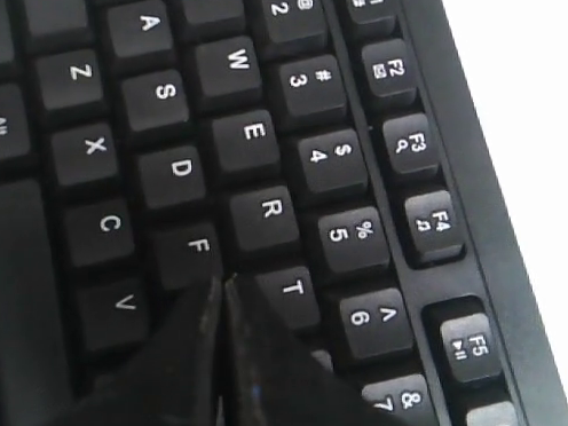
Please estimate the fingertips' distance from the keys. I need it in mm. No need to be exact. Return JSON. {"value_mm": 61}
